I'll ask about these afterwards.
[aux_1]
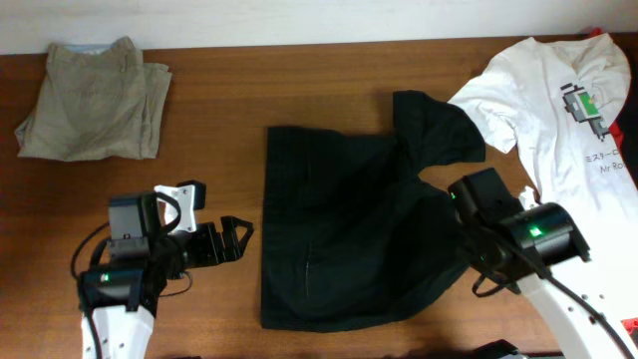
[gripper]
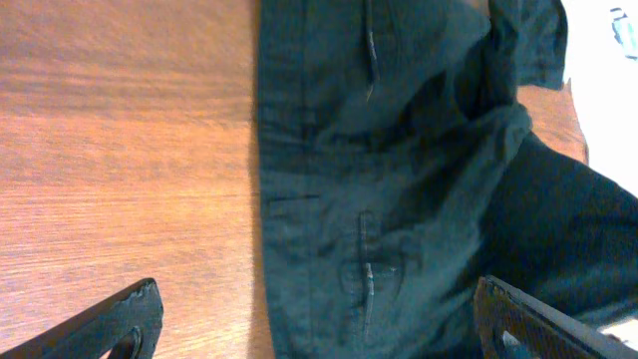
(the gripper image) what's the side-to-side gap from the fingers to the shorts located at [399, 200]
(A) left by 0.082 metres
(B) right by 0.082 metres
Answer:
B
